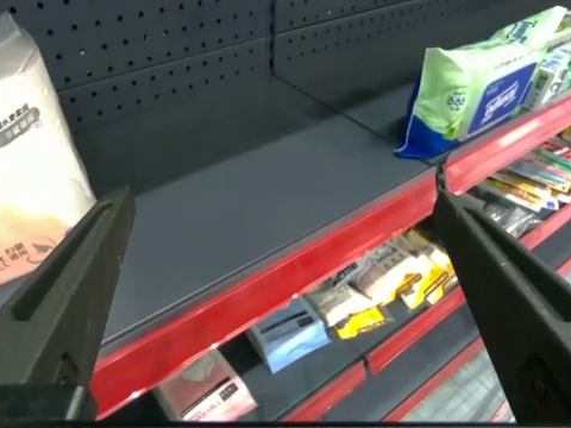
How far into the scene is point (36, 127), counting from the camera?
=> Relative to the camera, point (36, 127) sits at a depth of 24.8cm.
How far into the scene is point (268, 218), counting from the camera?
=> Relative to the camera, point (268, 218) sits at a depth of 35.7cm.
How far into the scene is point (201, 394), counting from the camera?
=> Relative to the camera, point (201, 394) sits at a depth of 60.5cm.
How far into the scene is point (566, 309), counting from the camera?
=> Relative to the camera, point (566, 309) sits at a depth of 8.7cm.
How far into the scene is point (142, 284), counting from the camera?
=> Relative to the camera, point (142, 284) sits at a depth of 30.0cm.
